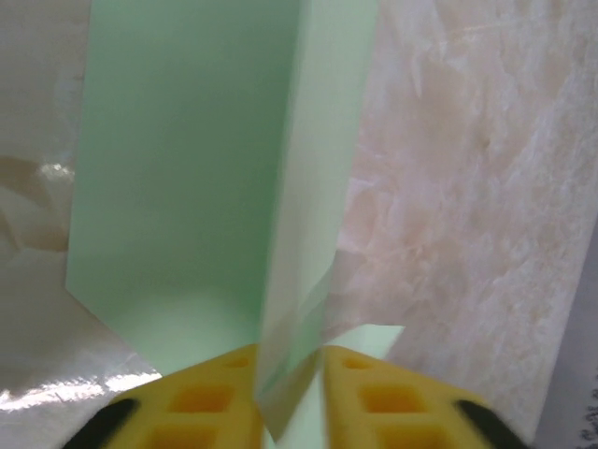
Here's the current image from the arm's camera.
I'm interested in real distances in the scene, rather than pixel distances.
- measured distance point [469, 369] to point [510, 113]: 19 cm.
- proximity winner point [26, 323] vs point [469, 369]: Point [26, 323].
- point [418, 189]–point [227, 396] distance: 15 cm.
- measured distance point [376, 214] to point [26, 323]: 13 cm.
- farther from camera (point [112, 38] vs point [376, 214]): Point [376, 214].
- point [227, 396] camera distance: 7 cm.
